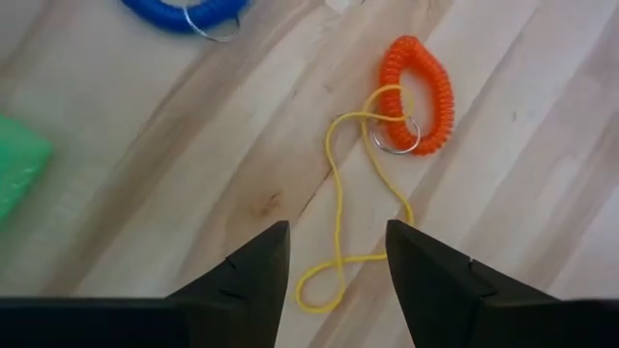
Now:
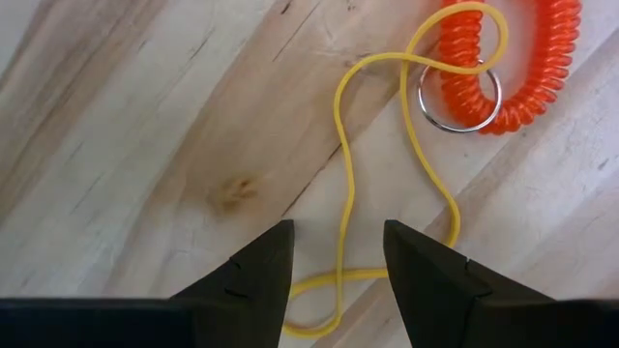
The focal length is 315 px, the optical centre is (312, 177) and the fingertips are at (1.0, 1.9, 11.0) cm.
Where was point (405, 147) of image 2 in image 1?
[371, 168]
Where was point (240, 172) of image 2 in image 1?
[270, 189]
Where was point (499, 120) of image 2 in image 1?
[422, 146]
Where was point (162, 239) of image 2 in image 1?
[218, 239]
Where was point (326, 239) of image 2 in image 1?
[326, 233]
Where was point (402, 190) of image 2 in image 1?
[373, 196]
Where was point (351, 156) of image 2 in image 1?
[339, 174]
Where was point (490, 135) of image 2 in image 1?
[420, 156]
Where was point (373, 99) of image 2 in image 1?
[348, 140]
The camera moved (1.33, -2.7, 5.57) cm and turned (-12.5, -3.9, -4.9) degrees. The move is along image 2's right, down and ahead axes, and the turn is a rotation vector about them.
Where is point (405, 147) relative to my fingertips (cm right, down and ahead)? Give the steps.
Match in image 1: (371, 168)
Lens distortion: small
Without the rotation = (371, 168) rotated by (12.5, 3.9, 4.9) degrees = (399, 103)
Parallax in y = 103 - 147 = -44 px
Pixels from centre = 103 - 177 = -74 px
Depth = (focal length · move down - pixels from centre · move ahead) / parallax = (315 · (-2.7) - (-74) · 5.57) / (-44) = (-850.5 - (-412.18)) / (-44) = -438.32 / (-44) = 10.0 cm
Right of the camera = (x - centre x) · depth / focal length = (405 - 312) · 10.0 / 315 = 3.0 cm
Down from the camera = (y - centre y) · depth / focal length = (147 - 177) · 10.0 / 315 = -1.0 cm
Offset = (right, down, depth) - fingertips = (3.0, -1.0, 10.0) - (1.0, 1.9, 11.0) = (2.0, -2.9, -1.0) cm
Would the fingertips close on that exact spot? no
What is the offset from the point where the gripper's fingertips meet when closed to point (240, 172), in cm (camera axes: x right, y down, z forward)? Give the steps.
Match in image 1: (270, 189)
Lens distortion: small
Without the rotation = (270, 189) rotated by (12.5, 3.9, 4.9) degrees = (293, 117)
Parallax in y = 117 - 172 = -55 px
Pixels from centre = 117 - 177 = -60 px
Depth = (focal length · move down - pixels from centre · move ahead) / parallax = (315 · (-2.7) - (-60) · 5.57) / (-55) = (-850.5 - (-334.2)) / (-55) = -516.3 / (-55) = 9.4 cm
Right of the camera = (x - centre x) · depth / focal length = (240 - 312) · 9.4 / 315 = -2.1 cm
Down from the camera = (y - centre y) · depth / focal length = (172 - 177) · 9.4 / 315 = -0.1 cm
Offset = (right, down, depth) - fingertips = (-2.1, -0.1, 9.4) - (1.0, 1.9, 11.0) = (-3.1, -2.0, -1.6) cm
Would the fingertips close on that exact spot? no
